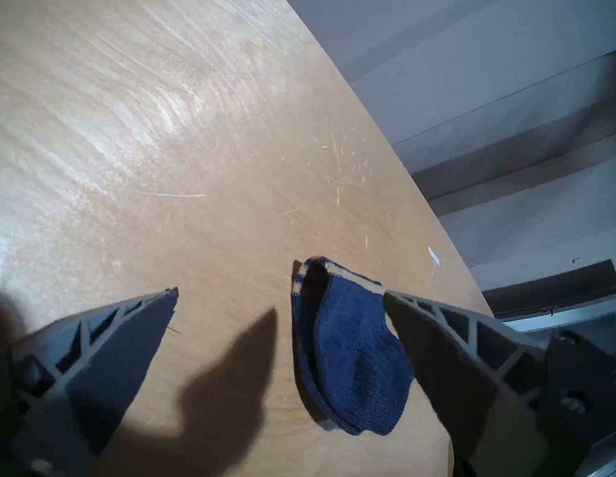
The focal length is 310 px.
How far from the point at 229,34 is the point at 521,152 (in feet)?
7.722

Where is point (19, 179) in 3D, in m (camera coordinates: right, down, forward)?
(-0.096, -0.018, 0.084)

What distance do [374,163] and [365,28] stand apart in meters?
1.477

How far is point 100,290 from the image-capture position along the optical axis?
0.100 m

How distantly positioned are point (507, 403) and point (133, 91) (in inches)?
6.78

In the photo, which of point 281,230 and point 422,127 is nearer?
point 281,230

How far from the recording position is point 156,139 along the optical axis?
132 mm

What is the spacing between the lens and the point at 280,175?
202 mm

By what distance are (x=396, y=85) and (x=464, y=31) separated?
0.396 meters

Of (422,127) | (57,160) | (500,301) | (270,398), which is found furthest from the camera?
(500,301)

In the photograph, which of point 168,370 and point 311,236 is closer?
point 168,370

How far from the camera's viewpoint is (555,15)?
1.067 m

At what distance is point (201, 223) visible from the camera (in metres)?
0.143

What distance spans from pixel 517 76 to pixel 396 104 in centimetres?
61.7

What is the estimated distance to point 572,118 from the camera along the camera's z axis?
5.491ft

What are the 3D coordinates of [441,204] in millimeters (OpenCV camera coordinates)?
(1022, -247, 2342)

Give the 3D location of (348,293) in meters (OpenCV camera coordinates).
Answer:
(0.024, 0.033, 0.184)

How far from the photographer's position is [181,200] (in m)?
0.136

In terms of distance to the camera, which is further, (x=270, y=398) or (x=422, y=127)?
(x=422, y=127)

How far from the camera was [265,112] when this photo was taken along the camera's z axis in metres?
0.207

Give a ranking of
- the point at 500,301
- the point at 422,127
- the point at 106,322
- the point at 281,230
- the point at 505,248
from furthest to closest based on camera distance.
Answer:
1. the point at 500,301
2. the point at 505,248
3. the point at 422,127
4. the point at 281,230
5. the point at 106,322

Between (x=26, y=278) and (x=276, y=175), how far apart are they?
5.78 inches

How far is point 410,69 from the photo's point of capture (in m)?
1.419
